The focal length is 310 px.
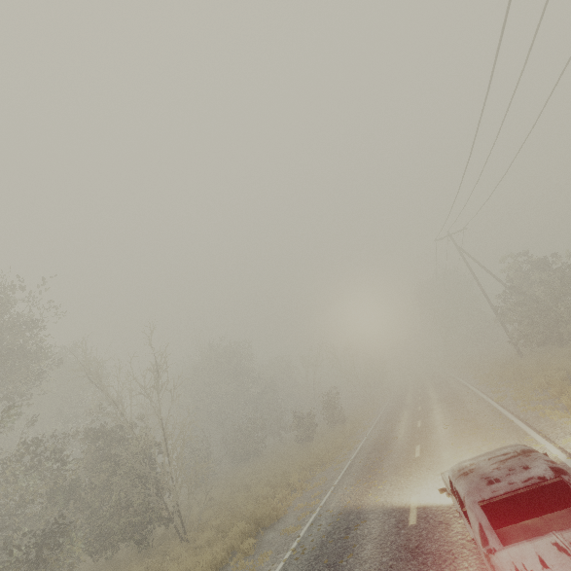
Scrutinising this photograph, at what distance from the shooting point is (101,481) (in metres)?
15.0

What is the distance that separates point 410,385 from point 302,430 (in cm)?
1888

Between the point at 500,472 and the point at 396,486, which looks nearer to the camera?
the point at 500,472

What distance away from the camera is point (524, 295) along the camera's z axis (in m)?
24.2

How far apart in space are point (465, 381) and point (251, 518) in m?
20.9

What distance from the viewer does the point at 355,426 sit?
83.5 ft

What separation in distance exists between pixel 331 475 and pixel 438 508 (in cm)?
887

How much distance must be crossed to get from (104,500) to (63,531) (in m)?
4.23

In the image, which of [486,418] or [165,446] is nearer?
[486,418]

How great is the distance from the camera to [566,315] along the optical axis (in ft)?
67.5

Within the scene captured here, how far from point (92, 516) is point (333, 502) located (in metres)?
12.3

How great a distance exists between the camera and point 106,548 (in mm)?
14353

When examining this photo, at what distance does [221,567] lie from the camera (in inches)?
387

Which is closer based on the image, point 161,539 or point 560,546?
point 560,546

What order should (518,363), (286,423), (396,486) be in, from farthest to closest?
(286,423) > (518,363) > (396,486)

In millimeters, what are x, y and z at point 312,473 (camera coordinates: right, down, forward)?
(1481, 10325, 17061)

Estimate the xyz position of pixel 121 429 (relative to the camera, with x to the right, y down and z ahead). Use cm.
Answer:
(-979, 860, 1828)

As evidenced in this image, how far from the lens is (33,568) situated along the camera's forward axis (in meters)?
11.3

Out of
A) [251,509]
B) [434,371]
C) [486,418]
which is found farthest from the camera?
[434,371]
